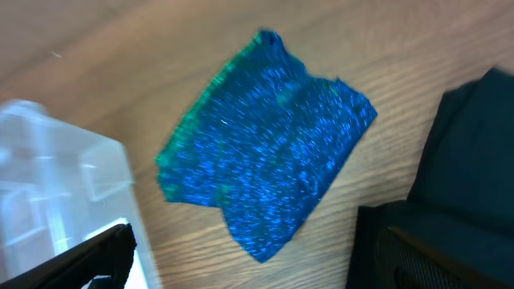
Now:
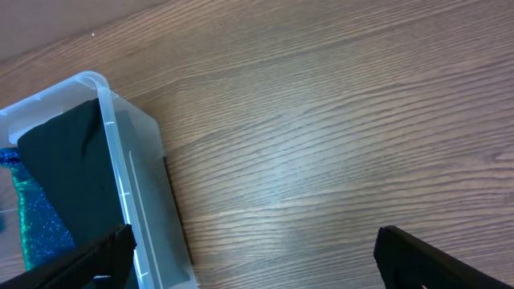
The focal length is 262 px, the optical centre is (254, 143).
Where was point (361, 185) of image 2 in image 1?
[361, 175]
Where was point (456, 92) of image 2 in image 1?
[456, 53]
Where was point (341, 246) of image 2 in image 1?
[348, 249]
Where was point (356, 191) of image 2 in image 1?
[357, 183]
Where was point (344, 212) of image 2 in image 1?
[345, 209]
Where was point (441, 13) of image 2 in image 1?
out of view
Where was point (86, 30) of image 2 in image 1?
[46, 50]
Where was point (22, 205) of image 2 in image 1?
out of view
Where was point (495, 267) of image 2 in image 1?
out of view
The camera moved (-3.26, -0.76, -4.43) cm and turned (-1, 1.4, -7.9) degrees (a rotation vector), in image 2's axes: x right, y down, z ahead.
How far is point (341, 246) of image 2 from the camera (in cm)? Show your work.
Same point in image 1: (348, 249)
Lens distortion: small
Without the rotation = (348, 249) rotated by (1, -1.4, 7.9) degrees = (325, 254)
Shift in x = 325 - 341 = -16 px
Pixels from centre = 325 - 254 = 71 px
Depth = (focal length * move right - pixels from centre * move ahead) / shift = (262 * (-3.26) - 71 * (-4.43)) / (-16) = (-854.12 - (-314.53)) / (-16) = -539.59 / (-16) = 33.7 cm
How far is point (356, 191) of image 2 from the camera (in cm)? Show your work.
Same point in image 1: (357, 183)
Lens distortion: small
Without the rotation = (357, 183) rotated by (1, -1.4, 7.9) degrees = (343, 191)
Shift in x = 343 - 356 = -13 px
Pixels from centre = 343 - 254 = 89 px
Depth = (focal length * move right - pixels from centre * move ahead) / shift = (262 * (-3.26) - 89 * (-4.43)) / (-13) = (-854.12 - (-394.27)) / (-13) = -459.85 / (-13) = 35.4 cm
